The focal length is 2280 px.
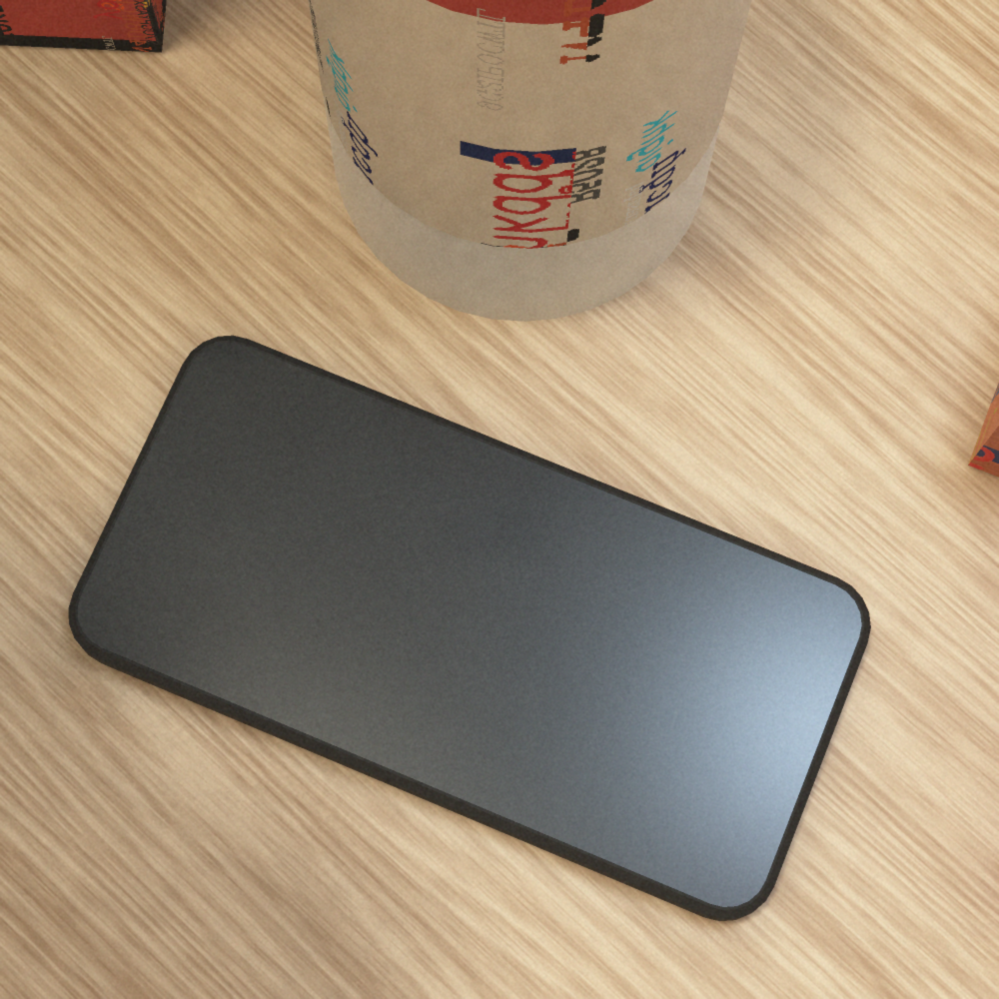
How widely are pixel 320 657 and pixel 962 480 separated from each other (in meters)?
0.129

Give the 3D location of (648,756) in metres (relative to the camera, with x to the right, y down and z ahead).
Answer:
(0.027, 0.047, 0.420)

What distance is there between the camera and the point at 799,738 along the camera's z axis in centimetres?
42.1

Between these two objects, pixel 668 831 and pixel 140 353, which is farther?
pixel 140 353

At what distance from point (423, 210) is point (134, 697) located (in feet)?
0.352

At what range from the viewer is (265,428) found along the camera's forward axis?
0.435m

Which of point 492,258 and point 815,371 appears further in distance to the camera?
point 815,371

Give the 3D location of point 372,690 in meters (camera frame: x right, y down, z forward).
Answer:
(-0.024, 0.035, 0.422)

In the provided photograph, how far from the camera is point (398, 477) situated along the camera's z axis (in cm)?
43.3

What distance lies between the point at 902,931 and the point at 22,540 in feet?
0.595

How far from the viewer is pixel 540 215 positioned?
39.6 centimetres

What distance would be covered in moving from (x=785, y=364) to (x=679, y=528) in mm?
43

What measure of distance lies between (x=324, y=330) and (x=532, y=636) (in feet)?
0.247

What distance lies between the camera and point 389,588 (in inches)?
16.81

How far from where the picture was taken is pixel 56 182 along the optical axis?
45.6 centimetres

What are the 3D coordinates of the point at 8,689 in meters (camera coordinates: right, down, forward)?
(-0.093, 0.036, 0.430)

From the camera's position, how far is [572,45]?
1.091 feet

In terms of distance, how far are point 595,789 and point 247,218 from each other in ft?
0.439

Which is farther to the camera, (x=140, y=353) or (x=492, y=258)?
(x=140, y=353)

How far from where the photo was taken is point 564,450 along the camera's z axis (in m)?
0.443

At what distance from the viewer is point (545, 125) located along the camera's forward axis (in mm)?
359
